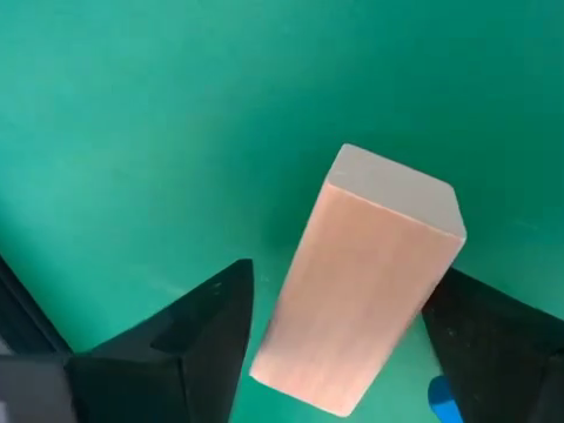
Is the tan block at 375,264 less than 6 cm from the gripper's fingertips? Answer yes or no.
yes
